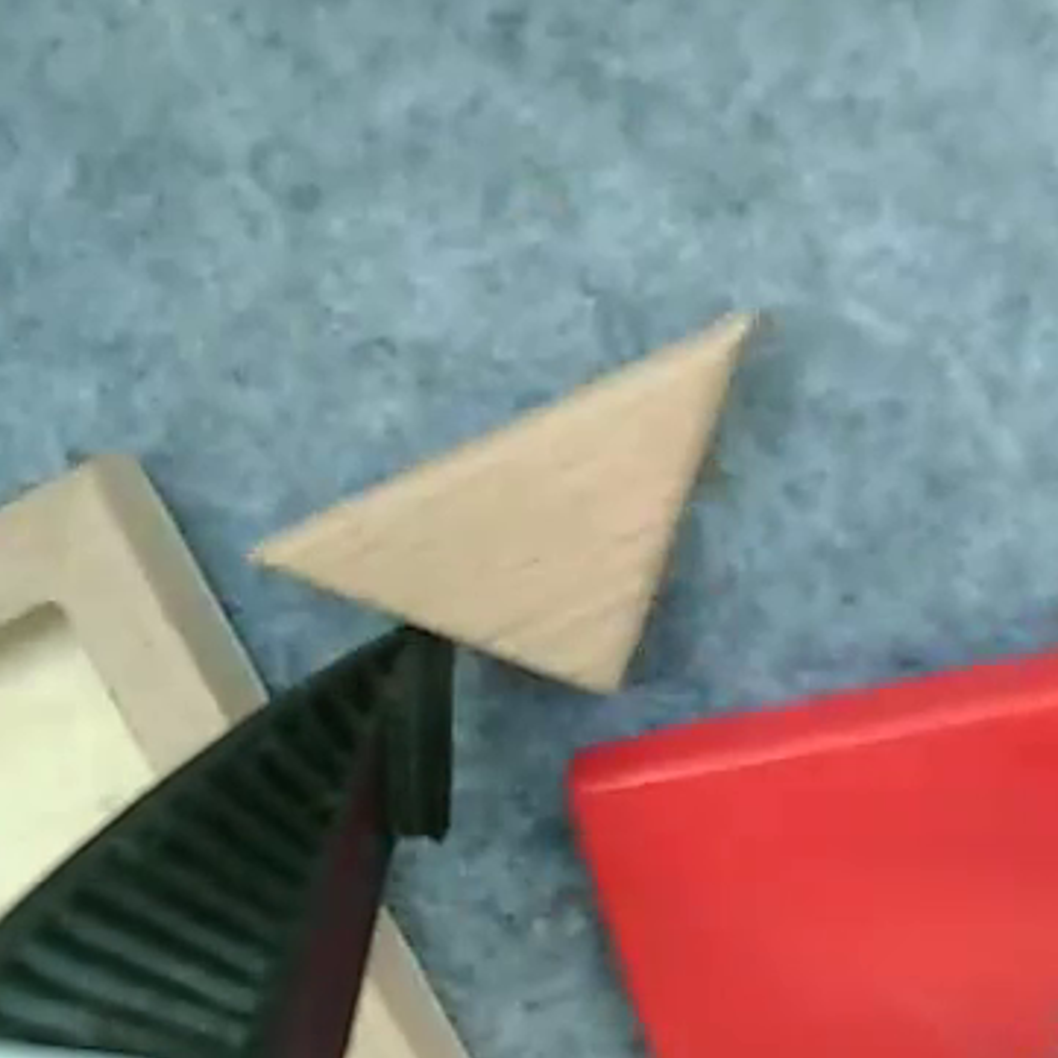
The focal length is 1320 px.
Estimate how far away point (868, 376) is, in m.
0.109
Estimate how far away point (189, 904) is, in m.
0.087
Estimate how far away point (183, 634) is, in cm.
11.7
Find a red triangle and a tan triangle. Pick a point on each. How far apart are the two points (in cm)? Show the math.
Red triangle: pixel (886, 898), depth: about 10.8 cm
Tan triangle: pixel (520, 543), depth: about 10.8 cm
Offset in the image plane: about 4.1 cm
Depth offset = 10.8 - 10.8 = 0.0 cm
Total distance = sqrt(offset in the image plane^2 + depth offset^2) = sqrt(4.1^2 + 0.0^2) = 4.1 cm
